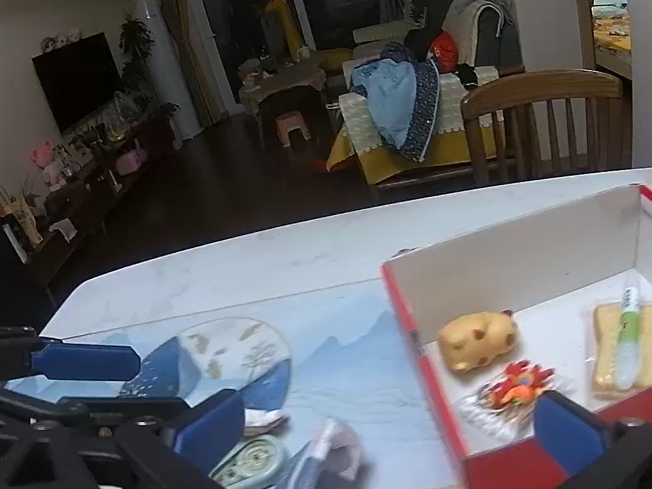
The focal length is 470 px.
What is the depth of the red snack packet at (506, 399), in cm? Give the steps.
Physical size ≈ 6.9 cm
Endpoints: (481, 428), (539, 365)
Size in the image = sqrt((539 - 481)^2 + (428 - 365)^2) = 86 px
Depth = focal length * physical size / size in the image = 470 * 6.9 / 86 = 37.7 cm
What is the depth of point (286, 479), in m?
0.328
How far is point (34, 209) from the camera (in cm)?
234.2
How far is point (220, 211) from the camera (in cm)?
267.7
